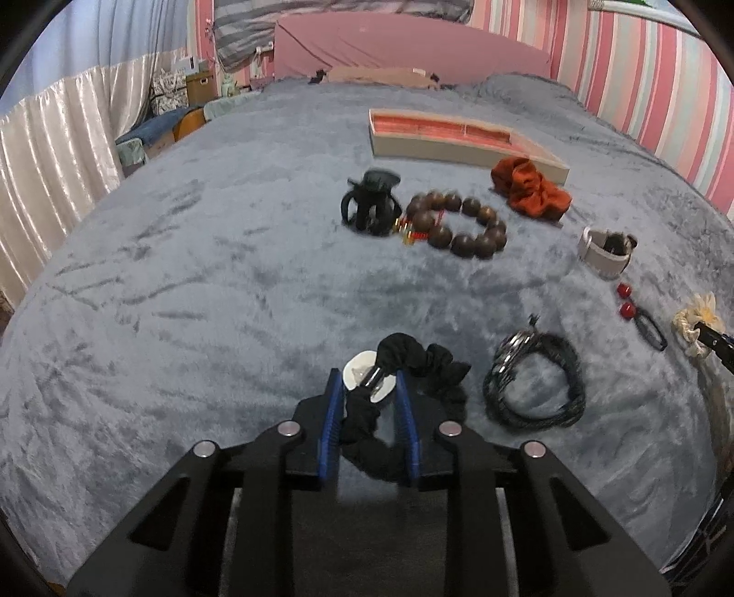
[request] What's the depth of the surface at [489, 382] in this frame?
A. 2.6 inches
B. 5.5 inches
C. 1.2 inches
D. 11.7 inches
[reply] B. 5.5 inches
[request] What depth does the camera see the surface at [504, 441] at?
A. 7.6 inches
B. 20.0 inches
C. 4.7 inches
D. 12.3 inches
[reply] C. 4.7 inches
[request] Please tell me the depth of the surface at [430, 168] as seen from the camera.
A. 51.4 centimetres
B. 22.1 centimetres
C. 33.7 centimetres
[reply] C. 33.7 centimetres
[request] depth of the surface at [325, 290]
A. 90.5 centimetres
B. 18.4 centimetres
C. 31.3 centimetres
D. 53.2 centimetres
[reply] B. 18.4 centimetres
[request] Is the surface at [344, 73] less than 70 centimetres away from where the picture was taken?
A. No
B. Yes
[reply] A. No
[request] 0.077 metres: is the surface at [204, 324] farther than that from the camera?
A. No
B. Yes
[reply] B. Yes
